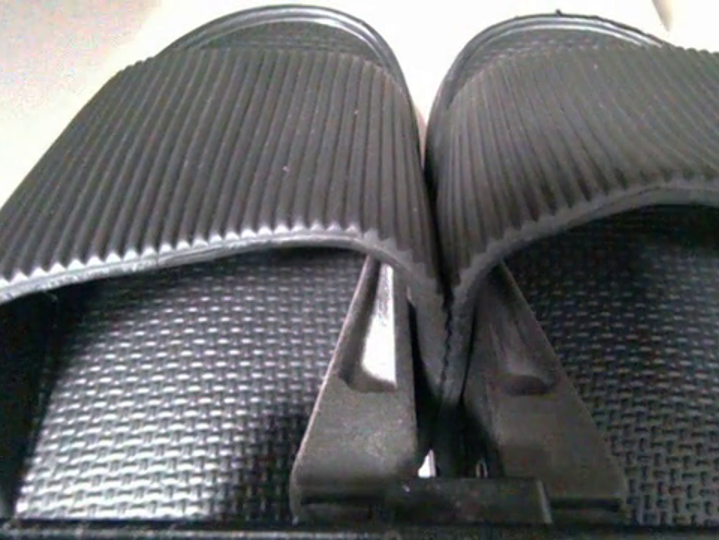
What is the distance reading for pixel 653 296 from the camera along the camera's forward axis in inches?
5.24

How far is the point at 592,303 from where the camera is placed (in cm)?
13.3

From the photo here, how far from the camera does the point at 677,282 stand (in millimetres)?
134

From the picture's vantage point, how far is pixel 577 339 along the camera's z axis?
0.427ft

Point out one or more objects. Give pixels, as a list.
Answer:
- black slippers (250, 179)

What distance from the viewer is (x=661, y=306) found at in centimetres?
13.1

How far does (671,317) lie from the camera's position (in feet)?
0.424

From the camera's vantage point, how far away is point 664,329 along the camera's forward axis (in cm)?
12.8
